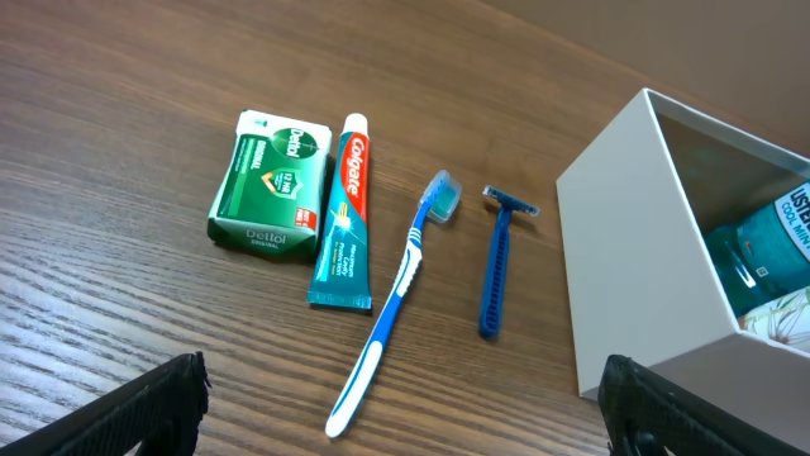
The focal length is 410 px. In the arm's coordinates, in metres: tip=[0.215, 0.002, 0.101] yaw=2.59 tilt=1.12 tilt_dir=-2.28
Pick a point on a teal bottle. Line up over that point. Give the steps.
Teal bottle: pixel (760, 247)
Spot straight below the gripper: (322, 450)
Error right in the picture ≈ 0.299 m
Error up in the picture ≈ 0.143 m
Picture right, in the arm's axes = (cos(yaw), sin(yaw)) = (cos(2.59), sin(2.59)) = (-0.852, 0.524)
Picture up, in the arm's axes = (-sin(yaw), cos(yaw)) = (-0.524, -0.852)
Move = error right × picture right + error up × picture up = 0.299 × (-0.852, 0.524) + 0.143 × (-0.524, -0.852) = (-0.330, 0.035) m
Target = tip + move = (0.215, 0.002) + (-0.330, 0.035) = (-0.115, 0.037) m
Length of the move = √((-0.330)² + 0.035²) = 0.332 m
Lined up already (within 0.02 m)? 0.332 ≥ 0.02, so no
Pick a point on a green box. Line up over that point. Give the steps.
Green box: pixel (272, 184)
Spot straight below the gripper: (322, 450)
Error right in the picture ≈ -0.048 m
Error up in the picture ≈ 0.123 m
Picture right, in the arm's axes = (cos(yaw), sin(yaw)) = (cos(2.59), sin(2.59)) = (-0.852, 0.524)
Picture up, in the arm's axes = (-sin(yaw), cos(yaw)) = (-0.524, -0.852)
Move = error right × picture right + error up × picture up = -0.048 × (-0.852, 0.524) + 0.123 × (-0.524, -0.852) = (-0.024, -0.130) m
Target = tip + move = (0.215, 0.002) + (-0.024, -0.130) = (0.191, -0.128) m
Length of the move = √((-0.024)² + (-0.130)²) = 0.132 m
Lined up already (within 0.02 m)? 0.132 ≥ 0.02, so no
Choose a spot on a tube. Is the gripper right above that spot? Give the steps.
Tube: pixel (343, 217)
Spot straight below the gripper: (322, 450)
Error right in the picture ≈ -0.006 m, ignoring height (the point only appears right of the landing spot because of the viewpoint)
Error up in the picture ≈ 0.120 m
Picture right, in the arm's axes = (cos(yaw), sin(yaw)) = (cos(2.59), sin(2.59)) = (-0.852, 0.524)
Picture up, in the arm's axes = (-sin(yaw), cos(yaw)) = (-0.524, -0.852)
Move = error right × picture right + error up × picture up = -0.006 × (-0.852, 0.524) + 0.120 × (-0.524, -0.852) = (-0.058, -0.105) m
Target = tip + move = (0.215, 0.002) + (-0.058, -0.105) = (0.157, -0.103) m
Length of the move = √((-0.058)² + (-0.105)²) = 0.120 m
Lined up (within 0.02 m)? 0.120 ≥ 0.02, so no
